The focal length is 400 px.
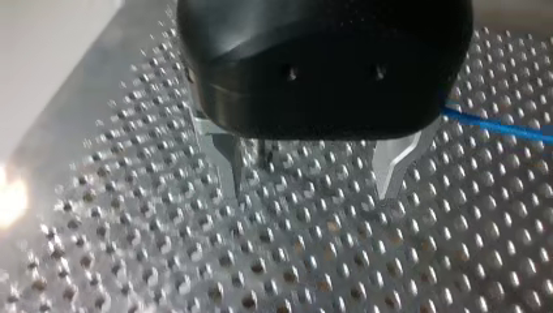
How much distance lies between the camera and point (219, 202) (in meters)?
0.26

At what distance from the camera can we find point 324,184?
10.79 inches

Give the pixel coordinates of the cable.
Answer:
(501,128)

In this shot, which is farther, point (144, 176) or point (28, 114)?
point (28, 114)

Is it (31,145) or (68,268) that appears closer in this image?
(68,268)

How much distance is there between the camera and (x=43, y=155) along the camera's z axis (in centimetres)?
28.1

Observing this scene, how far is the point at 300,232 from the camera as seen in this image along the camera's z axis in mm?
253

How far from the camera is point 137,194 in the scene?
266 mm

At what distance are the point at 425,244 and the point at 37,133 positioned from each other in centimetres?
28.4

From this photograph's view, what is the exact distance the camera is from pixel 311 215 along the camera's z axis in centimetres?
26.0

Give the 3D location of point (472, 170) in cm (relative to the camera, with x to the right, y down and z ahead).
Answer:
(13.7, 0.1, 28.3)

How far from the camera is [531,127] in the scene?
307mm

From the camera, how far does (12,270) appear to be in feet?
0.77

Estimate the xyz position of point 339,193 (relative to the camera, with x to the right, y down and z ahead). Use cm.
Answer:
(4.0, 1.7, 27.0)

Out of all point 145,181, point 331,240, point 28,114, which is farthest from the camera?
point 28,114

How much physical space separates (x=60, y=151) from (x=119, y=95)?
6.3 cm

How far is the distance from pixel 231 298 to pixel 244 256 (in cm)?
2.6

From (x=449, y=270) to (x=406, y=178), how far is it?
0.224ft
